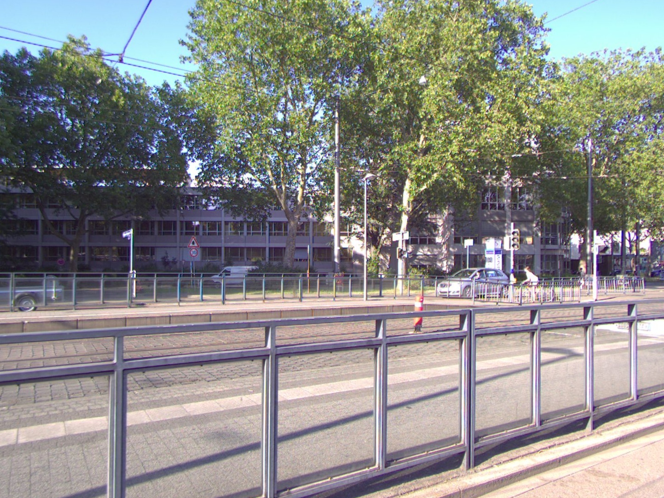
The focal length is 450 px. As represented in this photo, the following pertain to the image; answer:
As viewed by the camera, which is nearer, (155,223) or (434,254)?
(155,223)

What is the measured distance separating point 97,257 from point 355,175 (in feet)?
109

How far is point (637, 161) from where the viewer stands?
40302mm

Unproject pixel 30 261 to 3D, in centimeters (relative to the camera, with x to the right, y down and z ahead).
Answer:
(-3640, 137, 5159)

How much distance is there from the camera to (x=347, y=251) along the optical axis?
5783 cm

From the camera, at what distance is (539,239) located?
194 ft

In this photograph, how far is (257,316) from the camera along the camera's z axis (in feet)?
38.4

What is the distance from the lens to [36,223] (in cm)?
5146

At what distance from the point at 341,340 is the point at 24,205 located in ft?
187

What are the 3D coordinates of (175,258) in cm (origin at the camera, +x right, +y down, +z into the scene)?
(-1929, 117, 5405)

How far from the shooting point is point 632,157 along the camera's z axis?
43.0 metres

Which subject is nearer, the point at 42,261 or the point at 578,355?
the point at 578,355

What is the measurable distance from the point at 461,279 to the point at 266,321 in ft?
49.3

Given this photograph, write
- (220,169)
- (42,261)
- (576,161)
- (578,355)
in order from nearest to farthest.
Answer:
(578,355)
(220,169)
(576,161)
(42,261)

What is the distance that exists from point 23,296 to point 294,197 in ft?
69.4

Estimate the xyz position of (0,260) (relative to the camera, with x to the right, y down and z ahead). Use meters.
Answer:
(-39.84, 1.27, 50.94)

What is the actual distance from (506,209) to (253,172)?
37.0 m

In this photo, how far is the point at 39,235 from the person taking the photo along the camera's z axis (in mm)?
51650

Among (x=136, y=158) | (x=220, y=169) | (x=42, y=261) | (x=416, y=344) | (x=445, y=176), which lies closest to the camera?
(x=416, y=344)

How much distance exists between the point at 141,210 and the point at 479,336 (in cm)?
4225

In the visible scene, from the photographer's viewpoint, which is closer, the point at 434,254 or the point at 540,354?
the point at 540,354

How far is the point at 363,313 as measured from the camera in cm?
1350

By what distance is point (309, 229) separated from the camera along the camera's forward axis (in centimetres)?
5676
